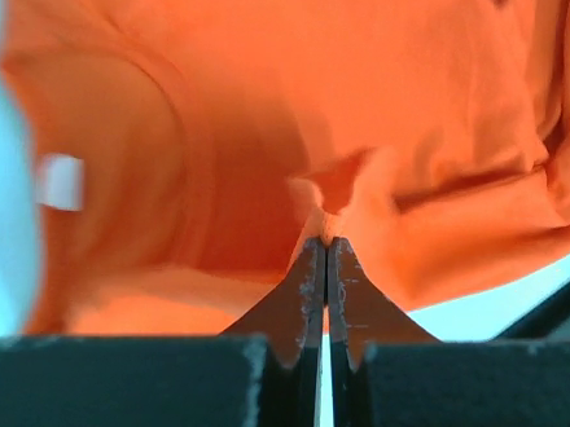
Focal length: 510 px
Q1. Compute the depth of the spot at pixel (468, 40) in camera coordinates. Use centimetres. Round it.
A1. Approximately 32cm.

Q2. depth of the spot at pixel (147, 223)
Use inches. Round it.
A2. That's 11in.

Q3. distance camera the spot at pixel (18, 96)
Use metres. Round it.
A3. 0.25m.

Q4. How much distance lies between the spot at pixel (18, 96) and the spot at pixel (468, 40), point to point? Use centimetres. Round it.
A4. About 27cm.

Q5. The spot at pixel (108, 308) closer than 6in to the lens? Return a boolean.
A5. False

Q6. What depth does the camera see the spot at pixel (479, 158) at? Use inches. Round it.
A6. The spot at pixel (479, 158) sits about 14in away.

